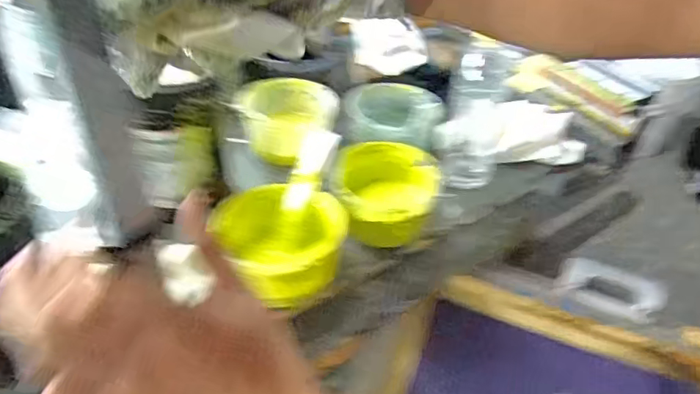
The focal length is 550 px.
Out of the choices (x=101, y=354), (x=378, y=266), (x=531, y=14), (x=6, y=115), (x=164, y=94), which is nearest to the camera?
(x=101, y=354)

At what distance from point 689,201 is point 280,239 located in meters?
1.90

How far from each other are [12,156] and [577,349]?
0.72 m

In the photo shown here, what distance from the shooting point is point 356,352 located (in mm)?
626

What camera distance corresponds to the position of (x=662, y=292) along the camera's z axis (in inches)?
26.62

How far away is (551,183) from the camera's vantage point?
0.74 meters

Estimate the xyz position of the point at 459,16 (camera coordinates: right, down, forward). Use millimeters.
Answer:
(69, -113, 335)

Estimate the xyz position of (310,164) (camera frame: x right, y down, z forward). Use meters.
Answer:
(-0.041, -0.034, 0.582)

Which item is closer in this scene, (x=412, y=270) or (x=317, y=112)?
(x=412, y=270)

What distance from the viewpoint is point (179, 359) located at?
0.28 metres

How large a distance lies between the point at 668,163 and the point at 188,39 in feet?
7.20

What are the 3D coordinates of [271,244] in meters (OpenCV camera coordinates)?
(-0.080, 0.049, 0.585)

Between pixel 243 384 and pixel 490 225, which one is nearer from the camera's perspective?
pixel 243 384

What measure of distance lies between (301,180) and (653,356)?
482 millimetres

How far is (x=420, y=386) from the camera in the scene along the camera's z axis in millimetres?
627

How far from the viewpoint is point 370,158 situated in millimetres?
651

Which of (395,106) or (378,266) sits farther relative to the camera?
(395,106)

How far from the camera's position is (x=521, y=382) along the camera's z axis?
64.1 centimetres

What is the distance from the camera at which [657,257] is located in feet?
6.06

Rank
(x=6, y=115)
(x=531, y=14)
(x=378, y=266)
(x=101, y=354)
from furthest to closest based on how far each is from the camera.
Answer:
(x=6, y=115)
(x=378, y=266)
(x=531, y=14)
(x=101, y=354)

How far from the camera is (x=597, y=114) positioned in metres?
0.82

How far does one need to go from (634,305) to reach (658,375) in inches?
3.33

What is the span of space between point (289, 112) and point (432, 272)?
29.7 centimetres
